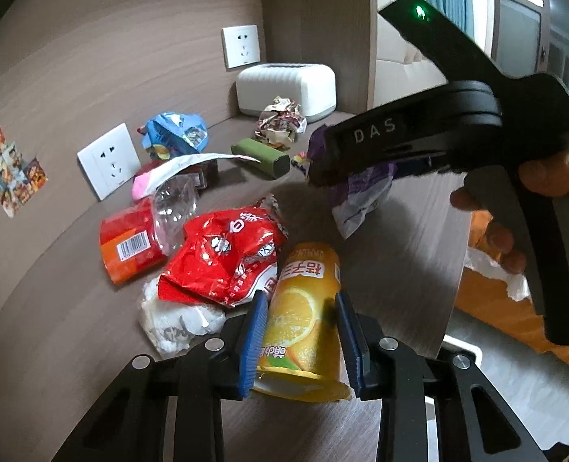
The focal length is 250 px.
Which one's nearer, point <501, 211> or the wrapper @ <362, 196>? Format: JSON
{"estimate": "point <501, 211>"}
